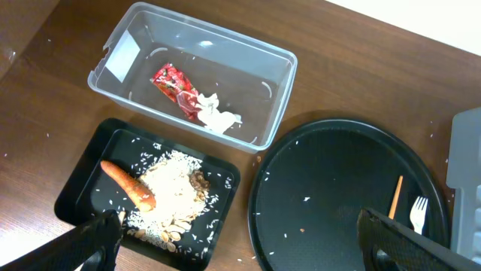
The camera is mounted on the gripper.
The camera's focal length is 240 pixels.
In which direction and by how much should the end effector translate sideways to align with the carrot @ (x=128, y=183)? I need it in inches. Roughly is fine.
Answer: 8 inches to the left
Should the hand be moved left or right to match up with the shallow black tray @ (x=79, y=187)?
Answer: left
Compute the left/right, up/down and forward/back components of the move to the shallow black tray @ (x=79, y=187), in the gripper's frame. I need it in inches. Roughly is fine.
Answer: 11 inches to the left, 8 inches down and 11 inches forward
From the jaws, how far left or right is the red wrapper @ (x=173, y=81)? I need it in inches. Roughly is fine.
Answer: 5 inches to the left
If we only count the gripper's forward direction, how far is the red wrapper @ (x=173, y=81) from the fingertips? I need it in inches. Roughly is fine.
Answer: about 16 inches
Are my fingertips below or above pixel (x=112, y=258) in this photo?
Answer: above
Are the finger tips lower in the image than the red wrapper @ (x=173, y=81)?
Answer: yes
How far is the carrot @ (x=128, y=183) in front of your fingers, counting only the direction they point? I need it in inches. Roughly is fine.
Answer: about 11 inches
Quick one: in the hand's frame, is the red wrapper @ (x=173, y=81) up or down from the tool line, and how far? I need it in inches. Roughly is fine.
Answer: 2 inches down
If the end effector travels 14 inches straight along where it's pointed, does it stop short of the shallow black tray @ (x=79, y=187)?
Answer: no
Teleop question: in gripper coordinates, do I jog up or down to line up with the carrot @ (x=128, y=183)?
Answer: down
